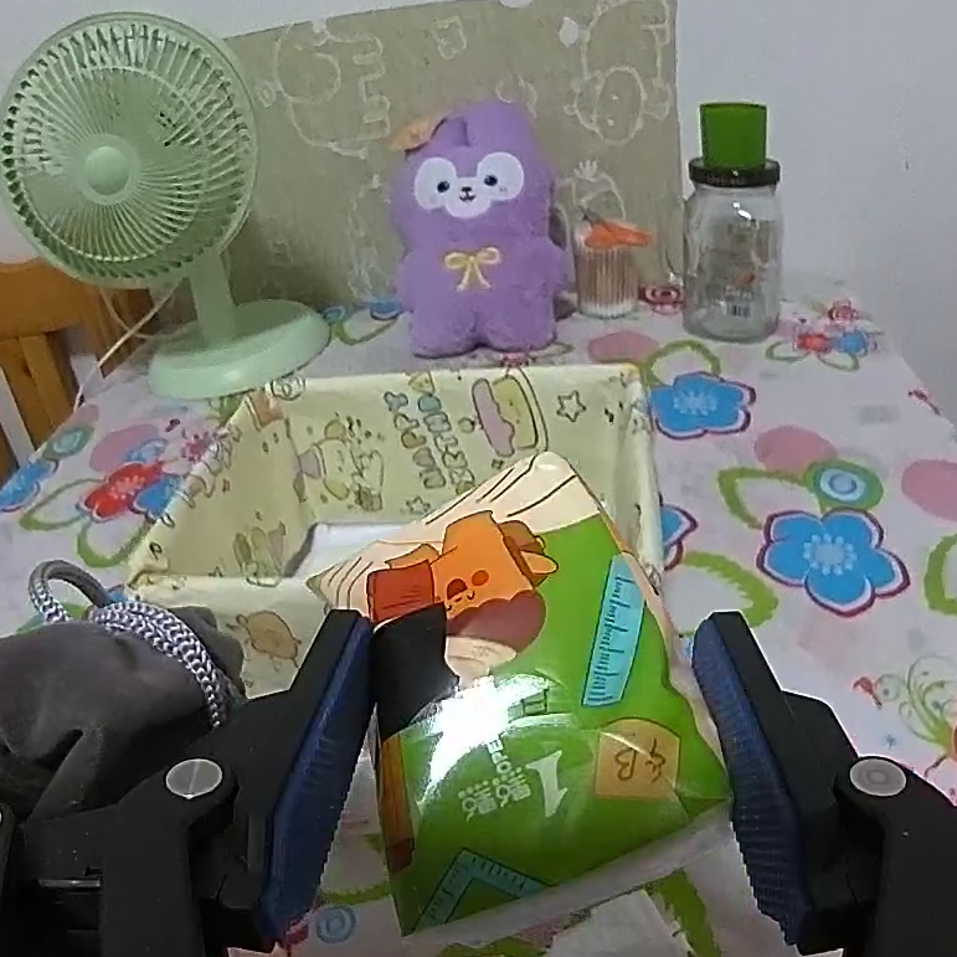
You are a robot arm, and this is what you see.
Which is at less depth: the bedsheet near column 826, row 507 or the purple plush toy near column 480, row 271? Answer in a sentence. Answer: In this photo, of the bedsheet near column 826, row 507 and the purple plush toy near column 480, row 271, the one closer to the camera is the bedsheet.
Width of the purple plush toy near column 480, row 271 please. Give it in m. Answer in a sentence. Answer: In reality, the purple plush toy near column 480, row 271 is 0.121 m wide.
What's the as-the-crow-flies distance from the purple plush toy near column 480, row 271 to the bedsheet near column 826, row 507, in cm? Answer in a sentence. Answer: The straight-line distance between the purple plush toy near column 480, row 271 and the bedsheet near column 826, row 507 is 32.0 cm.
